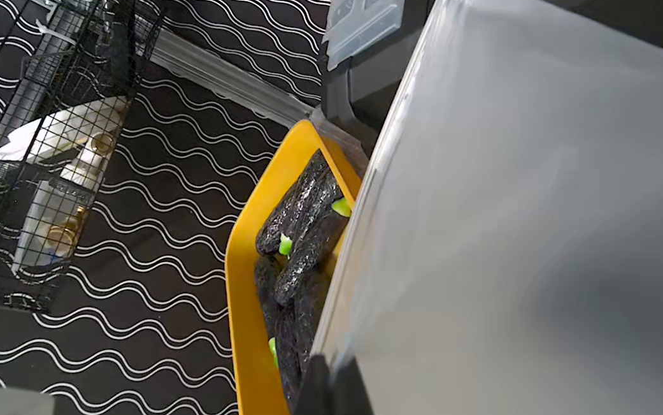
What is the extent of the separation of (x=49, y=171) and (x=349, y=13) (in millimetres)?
350

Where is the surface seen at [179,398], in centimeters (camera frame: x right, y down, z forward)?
(-21.0, 24.0, 64.3)

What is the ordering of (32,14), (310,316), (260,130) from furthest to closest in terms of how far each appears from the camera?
(260,130)
(32,14)
(310,316)

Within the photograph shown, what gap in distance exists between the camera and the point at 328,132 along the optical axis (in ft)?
2.130

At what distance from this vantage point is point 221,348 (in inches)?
26.98

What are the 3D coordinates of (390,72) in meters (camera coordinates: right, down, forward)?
(0.038, -0.082, 0.267)

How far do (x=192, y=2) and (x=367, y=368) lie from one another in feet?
1.907

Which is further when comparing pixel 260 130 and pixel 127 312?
pixel 260 130

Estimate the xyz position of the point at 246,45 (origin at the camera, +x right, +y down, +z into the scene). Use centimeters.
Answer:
(-13.3, -23.8, 64.2)

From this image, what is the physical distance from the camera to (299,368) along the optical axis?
0.506m

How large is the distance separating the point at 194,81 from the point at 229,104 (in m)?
0.069

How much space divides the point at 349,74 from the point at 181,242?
0.463 m

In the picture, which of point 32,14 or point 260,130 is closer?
point 32,14

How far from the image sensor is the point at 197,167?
27.29 inches

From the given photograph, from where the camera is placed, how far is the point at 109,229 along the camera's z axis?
61.0cm

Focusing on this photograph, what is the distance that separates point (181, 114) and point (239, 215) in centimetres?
18.2

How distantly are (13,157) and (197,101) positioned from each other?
0.316m

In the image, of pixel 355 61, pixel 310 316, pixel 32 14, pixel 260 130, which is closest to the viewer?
pixel 355 61

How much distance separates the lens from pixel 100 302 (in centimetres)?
59.5

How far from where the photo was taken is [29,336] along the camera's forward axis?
0.546 meters

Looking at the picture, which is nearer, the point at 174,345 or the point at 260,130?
the point at 174,345

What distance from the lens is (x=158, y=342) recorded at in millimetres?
633

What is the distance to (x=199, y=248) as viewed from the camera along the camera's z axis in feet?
2.238
